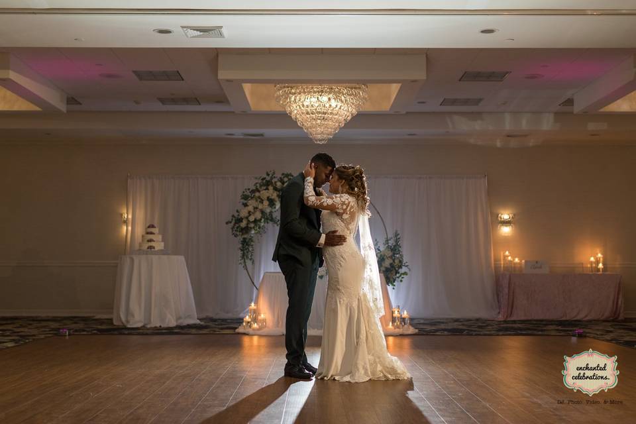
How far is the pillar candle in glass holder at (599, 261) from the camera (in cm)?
1175.8
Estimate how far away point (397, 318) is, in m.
8.773
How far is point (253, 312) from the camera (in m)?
8.672
